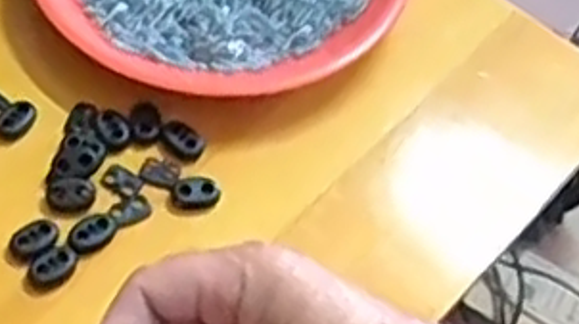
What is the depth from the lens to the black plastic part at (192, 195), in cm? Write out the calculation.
Edges: (170, 193), (221, 193)
Physical size across the view: about 2.3 cm
Size in the image = 221 - 170 = 51 px
Focal length: about 1070 px
Distance = focal length * physical size / size in the image = 1070 * 2.3 / 51 = 48.3 cm
